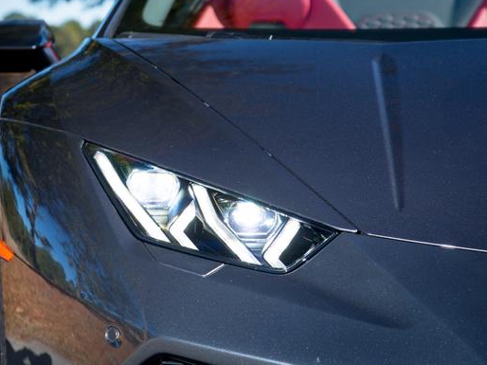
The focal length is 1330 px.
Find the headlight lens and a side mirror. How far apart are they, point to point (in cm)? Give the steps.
Headlight lens: at (205, 216), depth ≈ 305.4 cm
Side mirror: at (8, 46), depth ≈ 406.6 cm
Offset across the image ≈ 70.4 cm
Depth offset = 406.6 - 305.4 = 101.2 cm
Straight-line distance = √(offset across the image² + depth offset²) = √(70.4² + 101.2²) = 123.3 cm
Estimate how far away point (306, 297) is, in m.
2.895
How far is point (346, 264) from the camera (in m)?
2.924
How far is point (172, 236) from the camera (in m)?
3.043
